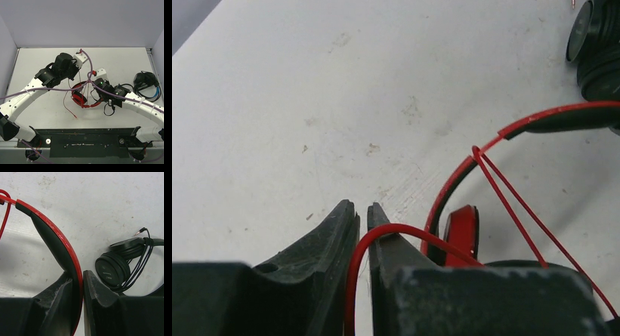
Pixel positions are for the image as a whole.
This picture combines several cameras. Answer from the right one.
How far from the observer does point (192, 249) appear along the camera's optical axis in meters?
0.45

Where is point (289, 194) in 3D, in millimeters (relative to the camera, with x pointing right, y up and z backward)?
(-146, -36, -438)

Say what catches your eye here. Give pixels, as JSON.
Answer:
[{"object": "red cord", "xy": [510, 207]}]

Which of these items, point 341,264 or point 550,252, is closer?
point 341,264

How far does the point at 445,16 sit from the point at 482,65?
0.08 metres

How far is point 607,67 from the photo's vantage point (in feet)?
1.09

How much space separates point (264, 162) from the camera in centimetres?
45.0

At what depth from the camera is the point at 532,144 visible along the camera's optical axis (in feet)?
1.29

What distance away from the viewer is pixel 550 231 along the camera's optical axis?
380mm

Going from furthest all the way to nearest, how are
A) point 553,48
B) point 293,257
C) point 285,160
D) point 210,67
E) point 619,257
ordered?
1. point 210,67
2. point 285,160
3. point 553,48
4. point 619,257
5. point 293,257

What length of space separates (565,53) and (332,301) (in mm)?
420

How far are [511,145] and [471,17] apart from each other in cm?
17.2

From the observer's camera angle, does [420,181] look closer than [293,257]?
No

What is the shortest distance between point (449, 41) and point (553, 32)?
0.12 metres

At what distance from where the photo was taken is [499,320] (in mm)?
31

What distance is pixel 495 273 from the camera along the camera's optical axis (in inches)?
1.34

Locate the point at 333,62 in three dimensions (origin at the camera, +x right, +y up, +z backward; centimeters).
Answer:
(-8.8, 14.7, -44.9)

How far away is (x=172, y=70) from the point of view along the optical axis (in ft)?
1.62
